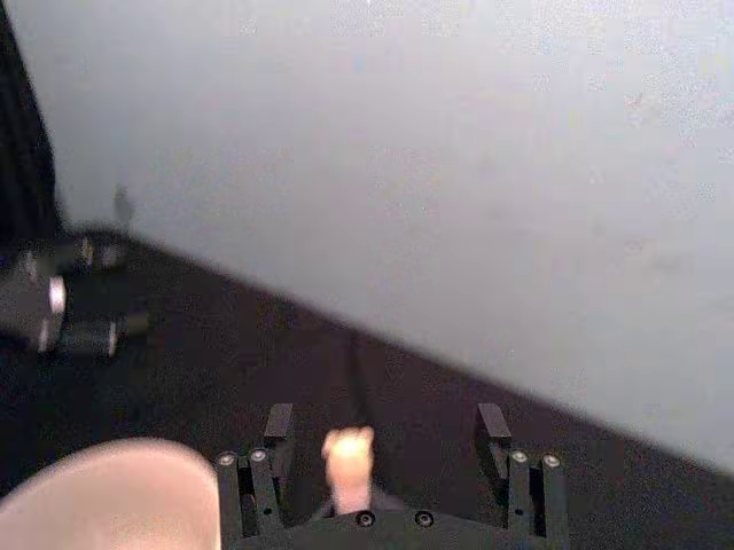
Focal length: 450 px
At what distance from the camera does the spoon handle at (x=349, y=465) appear, in meters? Digits only. -> 0.19
depth of the spot at (x=302, y=431)
Use meters. Digits only. -> 0.40
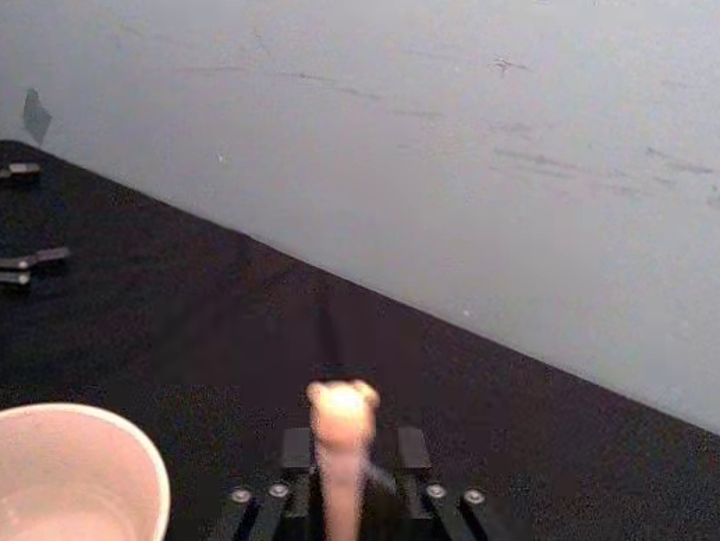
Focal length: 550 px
At what distance from the camera does the stirring spoon at (x=341, y=462) appear, in meters? Digits only. -> 0.14
depth of the spot at (x=464, y=135)
Use meters. Digits only. -> 0.42
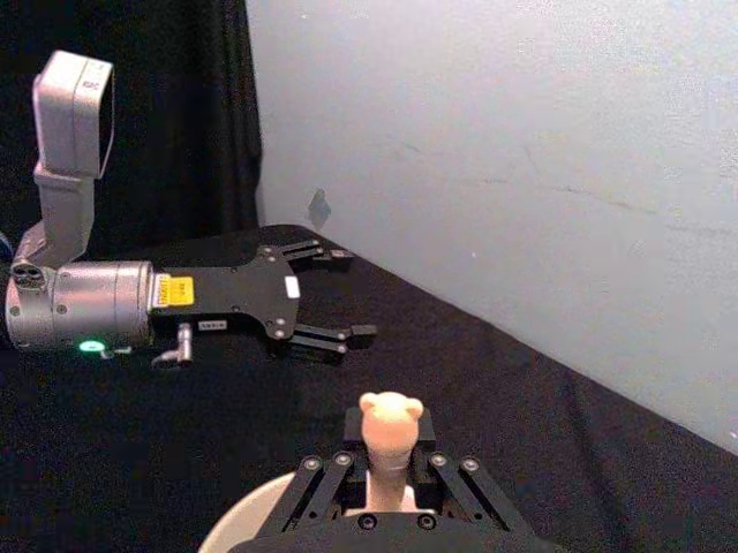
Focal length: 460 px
At what distance from the camera does the spoon at (x=391, y=418) appear, in meters? Digits only. -> 0.14
depth of the spot at (x=713, y=316)
Use meters. Digits only. -> 0.37
